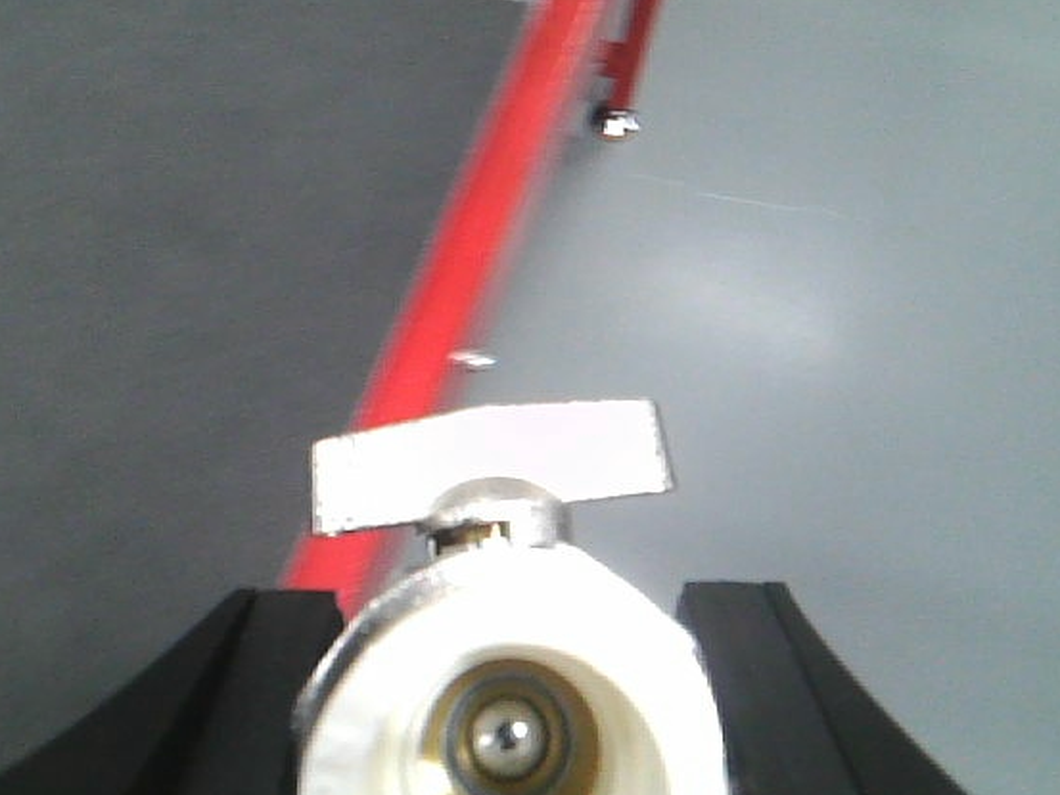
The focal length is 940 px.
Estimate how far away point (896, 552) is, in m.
1.36
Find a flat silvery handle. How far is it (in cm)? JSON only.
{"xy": [491, 466], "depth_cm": 12.7}
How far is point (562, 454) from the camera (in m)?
0.13
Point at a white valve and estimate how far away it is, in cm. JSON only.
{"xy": [512, 728], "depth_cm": 10.2}
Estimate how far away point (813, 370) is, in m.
1.47
